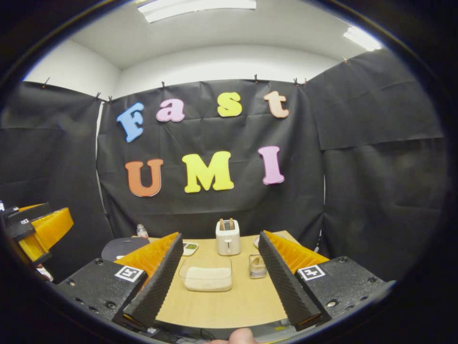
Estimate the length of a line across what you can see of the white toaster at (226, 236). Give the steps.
Real span ≈ 12.6 cm
Edge pixels: (215, 236), (240, 236)
Span in pixels = 240 - 215 = 25 px
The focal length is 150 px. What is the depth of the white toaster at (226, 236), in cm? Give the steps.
Depth = focal length * real span / span in pixels = 150 * 12.6 / 25 = 75.6 cm
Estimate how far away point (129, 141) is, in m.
1.06
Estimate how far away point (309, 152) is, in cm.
107.0
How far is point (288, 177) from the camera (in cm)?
108.3
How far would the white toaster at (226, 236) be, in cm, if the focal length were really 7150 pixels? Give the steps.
Depth = focal length * real span / span in pixels = 7150 * 12.6 / 25 = 3603.6 cm
